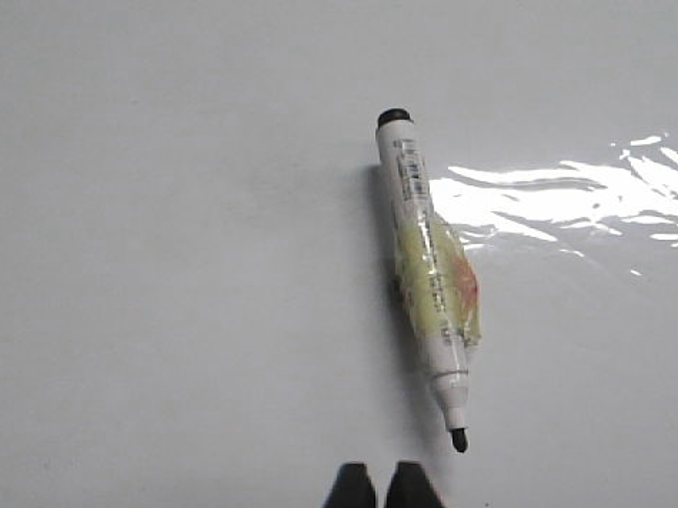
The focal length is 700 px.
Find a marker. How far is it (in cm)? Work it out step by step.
Pixel: (438, 284)
Edge pixels: (384, 111), (467, 381)
Apparent size = √((467 - 384)² + (381 - 111)²) = 282 px
Actual size ≈ 10.7 cm
Depth = focal length · actual size / apparent size = 700 · 10.7 / 282 = 26.6 cm
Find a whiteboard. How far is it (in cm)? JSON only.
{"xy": [166, 338], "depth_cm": 26.1}
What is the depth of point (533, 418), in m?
0.254
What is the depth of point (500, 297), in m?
0.269
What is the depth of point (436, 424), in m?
0.253
